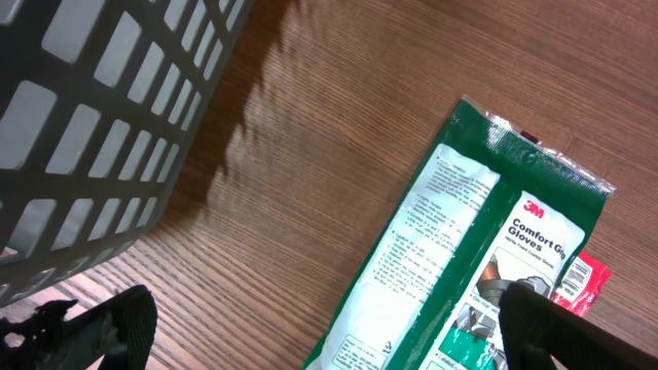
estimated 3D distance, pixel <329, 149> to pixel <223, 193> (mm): 90
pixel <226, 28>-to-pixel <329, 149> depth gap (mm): 50
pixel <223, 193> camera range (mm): 263
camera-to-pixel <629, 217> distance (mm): 263
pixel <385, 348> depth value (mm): 235
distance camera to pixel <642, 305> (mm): 258
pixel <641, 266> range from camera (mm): 260
